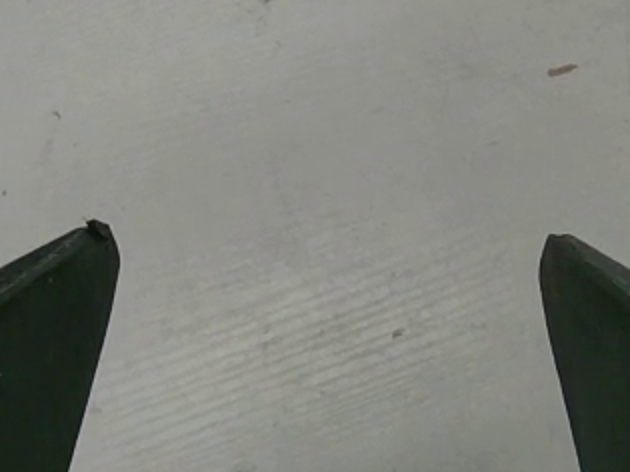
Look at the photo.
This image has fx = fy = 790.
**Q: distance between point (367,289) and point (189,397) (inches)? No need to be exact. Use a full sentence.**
A straight line from point (367,289) to point (189,397) would be 3 inches long.

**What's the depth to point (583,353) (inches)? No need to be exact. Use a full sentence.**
Point (583,353) is at a depth of 5 inches.

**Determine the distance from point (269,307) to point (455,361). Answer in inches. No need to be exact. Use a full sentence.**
The straight-line distance between point (269,307) and point (455,361) is 3 inches.

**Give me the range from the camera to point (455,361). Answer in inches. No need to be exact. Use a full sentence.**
The estimated depth of point (455,361) from the camera is 11 inches.

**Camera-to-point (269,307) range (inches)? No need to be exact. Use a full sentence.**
Looking through the camera, point (269,307) is about 11 inches away.

